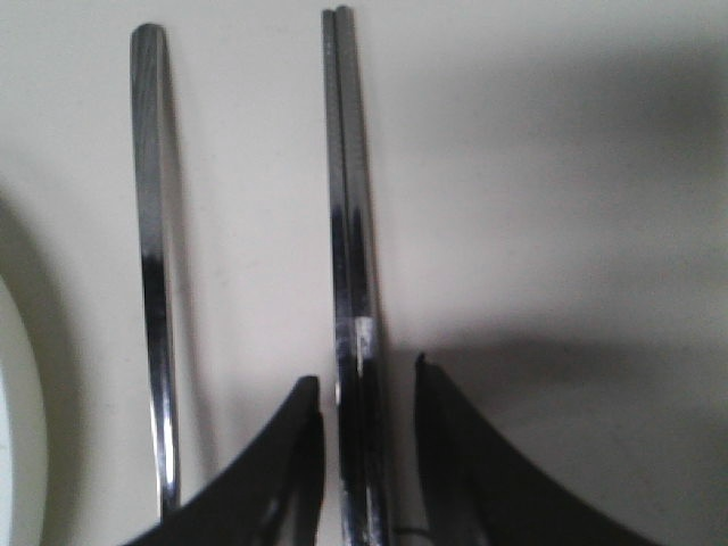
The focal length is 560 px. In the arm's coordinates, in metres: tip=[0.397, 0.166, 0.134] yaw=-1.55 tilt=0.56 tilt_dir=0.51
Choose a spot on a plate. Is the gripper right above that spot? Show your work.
Plate: pixel (24, 455)
Spot straight below the gripper: (388, 406)
Error right in the picture: about -0.090 m
Error up in the picture: about -0.011 m
Picture right, in the arm's axes = (cos(yaw), sin(yaw)) = (cos(-1.55), sin(-1.55)) = (0.021, -1.000)
Picture up, in the arm's axes = (-sin(yaw), cos(yaw)) = (1.000, 0.021)
Move = error right * picture right + error up * picture up = -0.090 * (0.021, -1.000) + (-0.011) * (1.000, 0.021) = (-0.013, 0.090) m
Target = tip + move = (0.397, 0.166) + (-0.013, 0.090) = (0.384, 0.256) m
Distance to move = sqrt((-0.013)^2 + 0.090^2) = 0.091 m
Lined up (within 0.02 m)? 0.091 >= 0.02, so no
